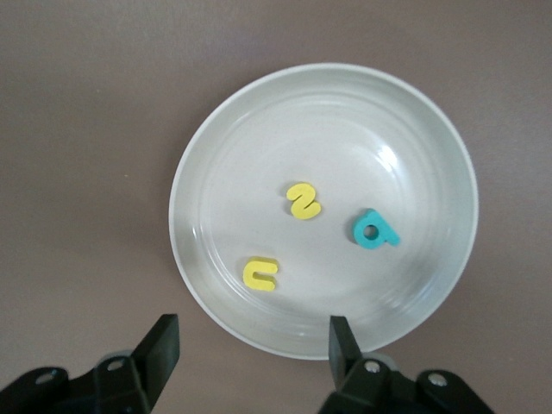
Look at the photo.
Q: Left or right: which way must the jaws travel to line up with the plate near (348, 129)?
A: right
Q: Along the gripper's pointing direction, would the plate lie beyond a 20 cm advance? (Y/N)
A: N
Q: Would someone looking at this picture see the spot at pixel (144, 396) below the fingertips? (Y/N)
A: Y
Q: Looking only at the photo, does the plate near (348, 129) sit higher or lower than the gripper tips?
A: higher
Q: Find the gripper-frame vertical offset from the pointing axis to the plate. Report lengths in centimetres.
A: 10.4 cm up
